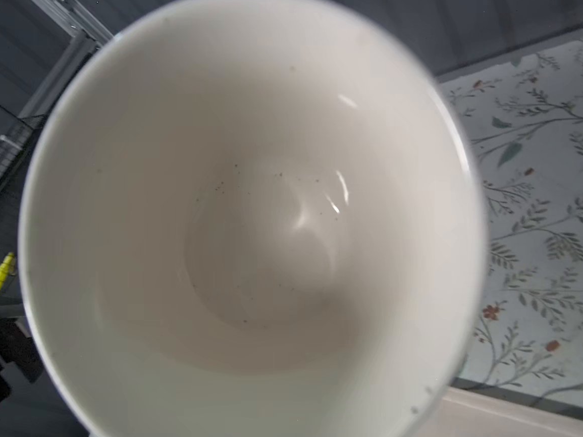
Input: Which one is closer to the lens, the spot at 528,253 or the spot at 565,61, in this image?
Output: The spot at 528,253.
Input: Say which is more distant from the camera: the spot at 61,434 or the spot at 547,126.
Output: The spot at 61,434.
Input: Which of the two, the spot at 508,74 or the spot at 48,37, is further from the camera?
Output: The spot at 48,37.
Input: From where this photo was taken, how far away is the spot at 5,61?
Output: Approximately 60.6 cm.
